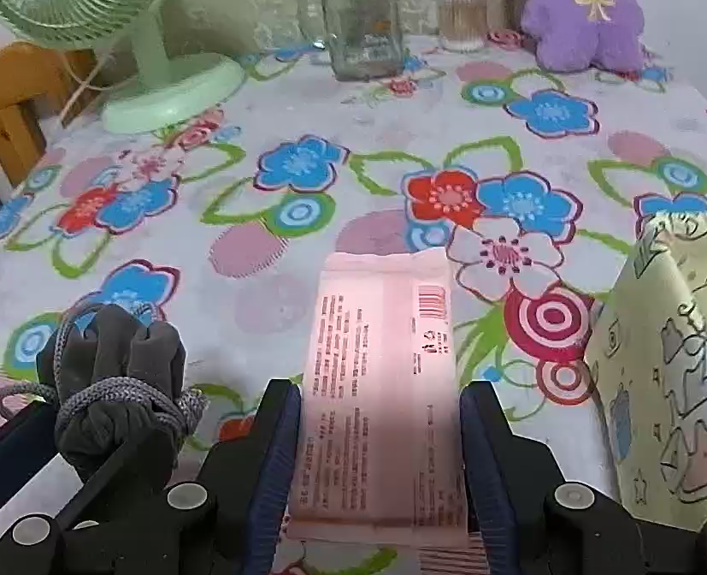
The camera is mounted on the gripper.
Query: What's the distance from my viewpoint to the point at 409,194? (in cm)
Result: 35.6 cm.
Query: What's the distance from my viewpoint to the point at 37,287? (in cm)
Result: 34.6 cm.
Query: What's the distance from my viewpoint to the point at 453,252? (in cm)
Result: 31.0 cm.
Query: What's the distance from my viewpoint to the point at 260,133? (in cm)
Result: 45.5 cm.
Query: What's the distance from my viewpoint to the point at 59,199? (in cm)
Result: 43.5 cm.
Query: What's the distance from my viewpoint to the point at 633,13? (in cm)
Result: 44.1 cm.
